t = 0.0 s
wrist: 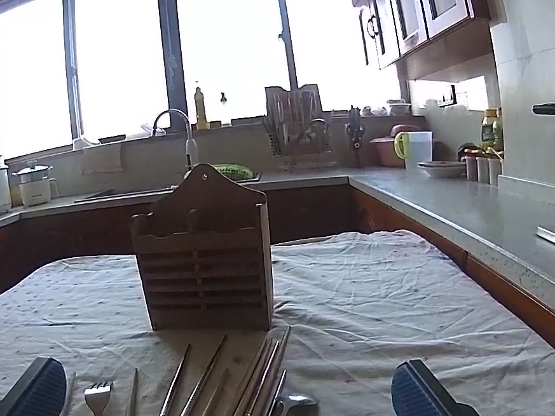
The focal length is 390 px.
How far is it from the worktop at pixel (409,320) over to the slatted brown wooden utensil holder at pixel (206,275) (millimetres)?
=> 235 millimeters
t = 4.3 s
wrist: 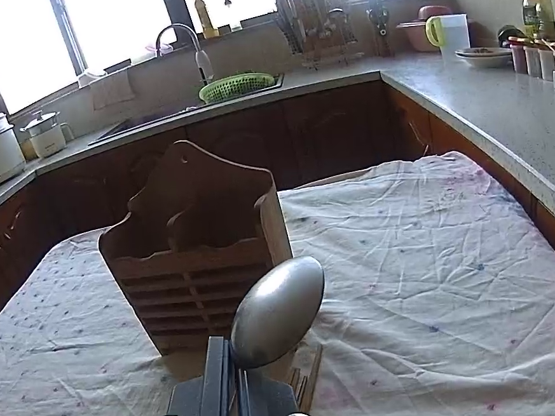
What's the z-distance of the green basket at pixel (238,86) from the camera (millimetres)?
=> 1388 millimeters
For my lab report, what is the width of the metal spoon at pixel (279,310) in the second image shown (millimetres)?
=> 21 millimeters
